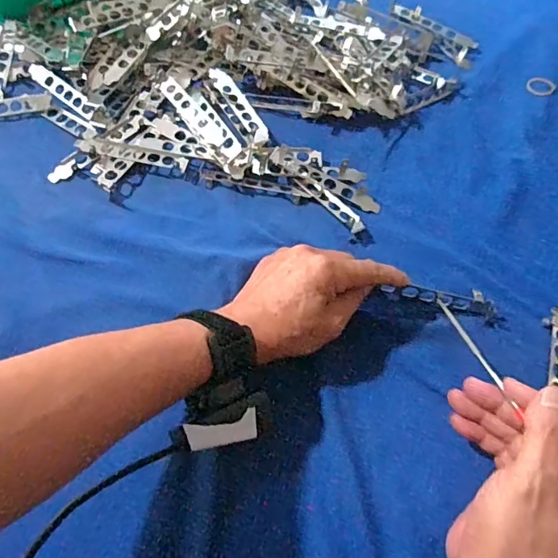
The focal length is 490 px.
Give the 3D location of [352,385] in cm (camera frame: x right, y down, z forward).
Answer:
(5.5, 7.9, 40.4)

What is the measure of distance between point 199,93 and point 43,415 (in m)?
0.402

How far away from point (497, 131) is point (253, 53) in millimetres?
289

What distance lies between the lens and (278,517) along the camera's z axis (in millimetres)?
369

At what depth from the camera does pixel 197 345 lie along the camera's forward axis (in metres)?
0.316

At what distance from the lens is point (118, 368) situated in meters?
0.270

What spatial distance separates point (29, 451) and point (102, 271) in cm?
22.6

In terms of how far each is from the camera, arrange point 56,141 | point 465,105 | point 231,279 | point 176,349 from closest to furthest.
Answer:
point 176,349, point 231,279, point 56,141, point 465,105

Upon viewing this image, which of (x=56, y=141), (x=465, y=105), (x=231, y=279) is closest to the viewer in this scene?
(x=231, y=279)

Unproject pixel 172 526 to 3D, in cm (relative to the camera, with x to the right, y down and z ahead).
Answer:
(-7.6, 16.8, 35.7)

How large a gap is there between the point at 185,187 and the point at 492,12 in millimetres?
510

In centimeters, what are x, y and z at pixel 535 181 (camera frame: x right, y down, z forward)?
(26.3, -10.5, 52.6)

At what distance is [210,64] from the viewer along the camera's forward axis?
0.547m

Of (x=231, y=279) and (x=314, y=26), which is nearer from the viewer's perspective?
(x=231, y=279)

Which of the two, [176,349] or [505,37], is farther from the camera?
[505,37]

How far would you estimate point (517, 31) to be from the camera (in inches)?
25.13

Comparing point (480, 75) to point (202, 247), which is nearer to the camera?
point (202, 247)

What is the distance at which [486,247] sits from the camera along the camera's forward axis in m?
0.484

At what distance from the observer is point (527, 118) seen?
57.1 cm

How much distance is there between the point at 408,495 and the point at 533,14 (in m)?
0.650

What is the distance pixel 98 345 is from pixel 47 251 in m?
0.202

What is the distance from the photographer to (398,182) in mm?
510

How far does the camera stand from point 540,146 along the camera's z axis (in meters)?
0.550
